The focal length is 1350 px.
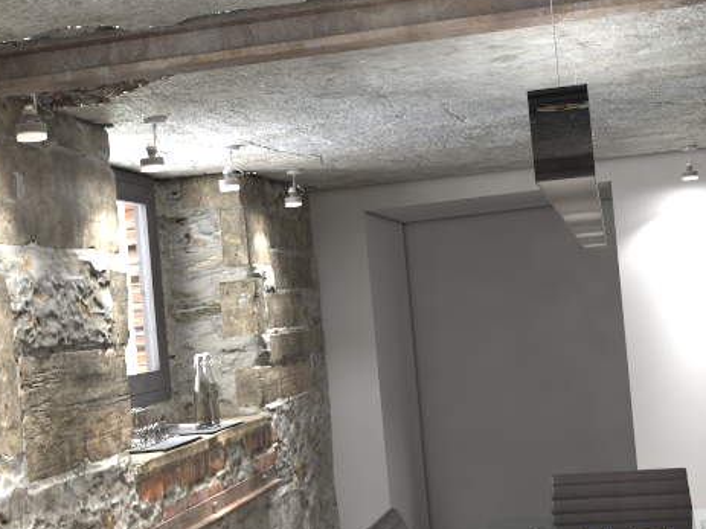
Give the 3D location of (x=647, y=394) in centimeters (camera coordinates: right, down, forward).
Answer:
(150, 66, 694)

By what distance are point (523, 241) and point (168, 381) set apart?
3.28m

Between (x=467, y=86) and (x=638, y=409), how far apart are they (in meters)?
3.22

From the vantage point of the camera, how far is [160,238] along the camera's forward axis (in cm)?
592

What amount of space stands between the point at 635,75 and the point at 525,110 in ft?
2.04

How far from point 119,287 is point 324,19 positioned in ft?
5.24

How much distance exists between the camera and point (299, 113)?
14.6 feet

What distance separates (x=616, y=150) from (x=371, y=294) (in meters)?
1.50

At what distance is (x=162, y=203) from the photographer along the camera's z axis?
5969 millimetres

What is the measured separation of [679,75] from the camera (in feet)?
14.4

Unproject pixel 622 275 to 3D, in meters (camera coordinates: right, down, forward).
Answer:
(1.38, 0.06, 6.97)

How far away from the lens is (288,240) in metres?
6.69

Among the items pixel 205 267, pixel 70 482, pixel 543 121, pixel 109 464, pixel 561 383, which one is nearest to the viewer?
pixel 543 121

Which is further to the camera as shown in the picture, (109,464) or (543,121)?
(109,464)

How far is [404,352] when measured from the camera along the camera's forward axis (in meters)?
8.16

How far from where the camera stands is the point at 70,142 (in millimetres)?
4025

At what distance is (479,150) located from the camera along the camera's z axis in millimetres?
6051

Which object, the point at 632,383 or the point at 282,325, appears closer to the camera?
the point at 282,325

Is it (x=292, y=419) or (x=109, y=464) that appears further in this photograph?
(x=292, y=419)

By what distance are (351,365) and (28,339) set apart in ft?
12.4

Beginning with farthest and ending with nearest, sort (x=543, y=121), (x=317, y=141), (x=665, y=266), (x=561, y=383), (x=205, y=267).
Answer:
(x=561, y=383) → (x=665, y=266) → (x=205, y=267) → (x=317, y=141) → (x=543, y=121)

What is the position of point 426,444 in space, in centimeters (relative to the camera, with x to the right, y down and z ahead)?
(46, 113, 852)

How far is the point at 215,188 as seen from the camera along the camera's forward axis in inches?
234
